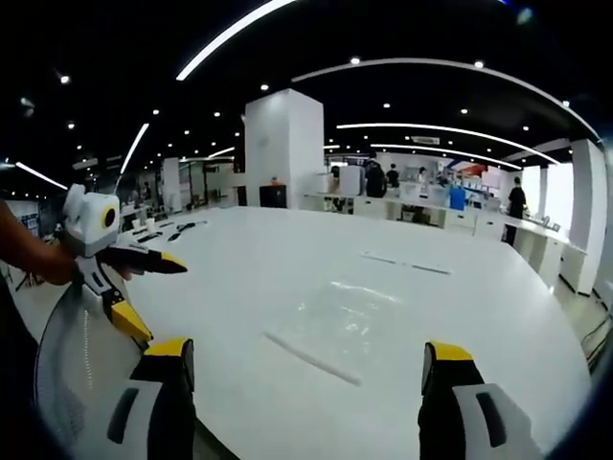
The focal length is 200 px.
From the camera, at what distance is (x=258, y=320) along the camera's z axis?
33.1cm

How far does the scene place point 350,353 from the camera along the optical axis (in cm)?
25.8

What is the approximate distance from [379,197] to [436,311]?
7.589 ft

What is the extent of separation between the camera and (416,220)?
14.510 ft

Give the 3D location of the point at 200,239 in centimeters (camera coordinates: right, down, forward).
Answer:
(-47.7, -3.3, 81.4)

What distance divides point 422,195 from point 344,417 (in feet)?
8.938

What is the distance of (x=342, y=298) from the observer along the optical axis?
0.398 meters

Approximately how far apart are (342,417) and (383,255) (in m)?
0.518

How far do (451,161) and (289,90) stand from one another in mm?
5630

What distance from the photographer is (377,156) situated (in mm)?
5449

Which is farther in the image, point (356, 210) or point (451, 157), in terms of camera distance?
point (451, 157)

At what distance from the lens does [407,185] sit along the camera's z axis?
2.151m

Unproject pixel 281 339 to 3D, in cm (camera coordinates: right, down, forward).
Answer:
(-4.1, 14.5, 28.9)

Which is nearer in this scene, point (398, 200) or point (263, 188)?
point (398, 200)

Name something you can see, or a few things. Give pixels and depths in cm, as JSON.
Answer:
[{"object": "bag", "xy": [335, 321], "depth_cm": 32.9}]

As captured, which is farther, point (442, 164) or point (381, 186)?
point (442, 164)

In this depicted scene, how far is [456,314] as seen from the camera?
1.000 feet

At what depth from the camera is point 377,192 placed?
2.408 meters
